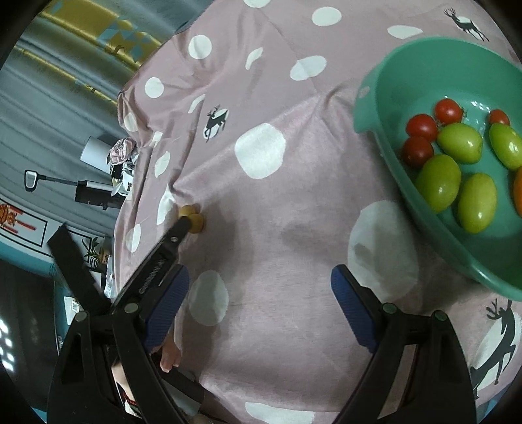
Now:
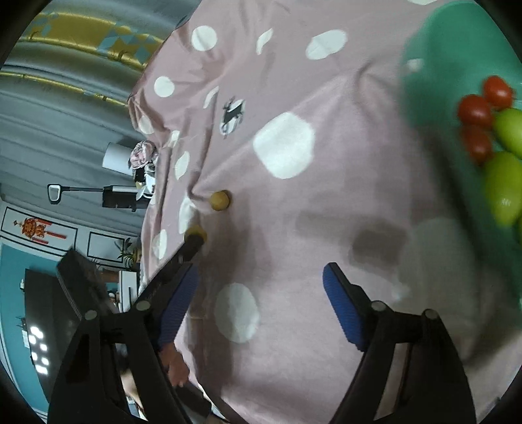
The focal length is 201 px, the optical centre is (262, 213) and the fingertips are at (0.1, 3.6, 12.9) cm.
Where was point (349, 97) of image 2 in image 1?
[318, 114]
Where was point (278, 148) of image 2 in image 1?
[255, 153]
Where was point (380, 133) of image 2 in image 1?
[340, 143]
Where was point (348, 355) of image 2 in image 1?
[319, 330]
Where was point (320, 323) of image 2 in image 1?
[288, 302]
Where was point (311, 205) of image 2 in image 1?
[278, 202]
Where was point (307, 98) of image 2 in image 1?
[285, 113]
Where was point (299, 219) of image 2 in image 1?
[268, 214]
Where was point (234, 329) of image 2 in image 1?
[206, 314]
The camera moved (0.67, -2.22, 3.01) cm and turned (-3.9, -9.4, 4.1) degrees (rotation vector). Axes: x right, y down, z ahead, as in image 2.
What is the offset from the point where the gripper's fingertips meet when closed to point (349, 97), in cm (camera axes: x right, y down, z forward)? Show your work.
Match in image 1: (318, 114)
Lens distortion: too large to triangulate
Depth by eye ≈ 12.5 cm
Right of the camera ≈ 6.8 cm
Down from the camera ≈ -9.0 cm
From the fingertips = (right, down, depth) - fingertips = (6.8, -9.0, 12.5) - (0.1, 3.6, 12.9) = (6.7, -12.6, -0.4) cm
Between the fingers? no
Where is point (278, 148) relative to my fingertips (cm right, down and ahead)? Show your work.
Match in image 1: (255, 153)
Lens distortion: small
With the camera's turn undone = (255, 153) rotated by (3.9, 9.4, -4.1) degrees = (283, 137)
Disparity in y = 137 - 148 = -11 px
Pixels from centre = 137 - 213 = -76 px
Depth = (focal length · move down - pixels from centre · move ahead) / disparity = (201 · (-2.22) - (-76) · 3.01) / (-11) = (-446.22 - (-228.76)) / (-11) = -217.46 / (-11) = 19.8 cm
Right of the camera ≈ 1.7 cm
Down from the camera ≈ -6.6 cm
From the fingertips = (right, down, depth) - fingertips = (1.7, -6.6, 19.8) - (0.1, 3.6, 12.9) = (1.6, -10.2, 6.9) cm
Between the fingers? no
